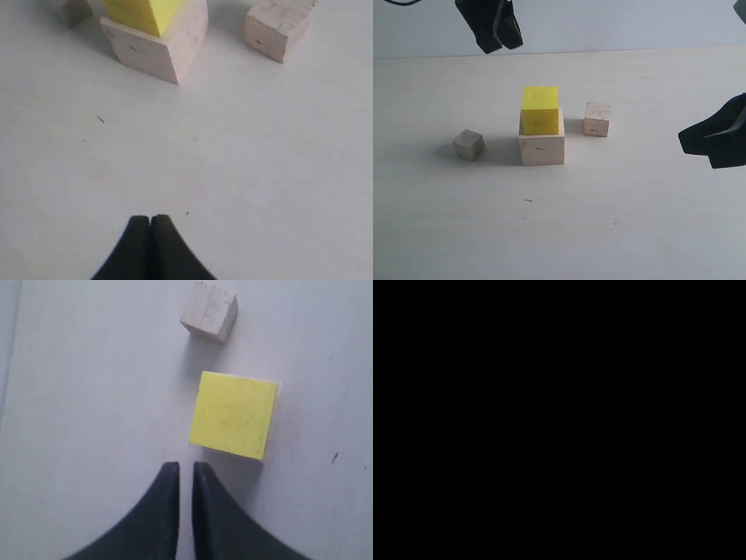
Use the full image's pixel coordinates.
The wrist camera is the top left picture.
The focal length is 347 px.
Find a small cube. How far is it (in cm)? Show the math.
Location: (280, 24)
Edge pixels: (256, 1), (302, 36)
Size in the image = sqrt((302 - 256)^2 + (36 - 1)^2) = 58 px
Real size ≈ 6.0 cm
Depth = focal length * real size / size in the image = 347 * 6.0 / 58 = 35.9 cm
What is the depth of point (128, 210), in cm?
37.1
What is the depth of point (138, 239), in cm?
9.7
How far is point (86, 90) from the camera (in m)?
0.433
